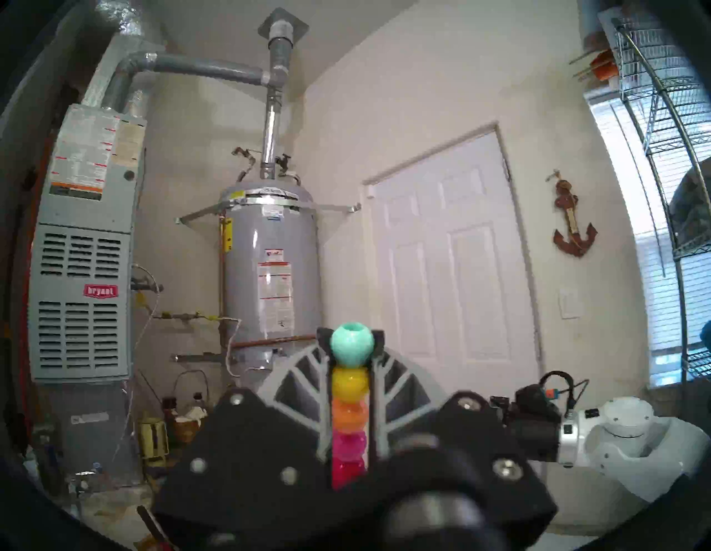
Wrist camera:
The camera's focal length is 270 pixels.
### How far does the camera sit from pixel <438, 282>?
approximately 4.5ft

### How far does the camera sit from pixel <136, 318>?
approximately 4.5ft

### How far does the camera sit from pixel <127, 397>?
approximately 2.9ft

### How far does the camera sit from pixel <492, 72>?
approximately 3.9ft

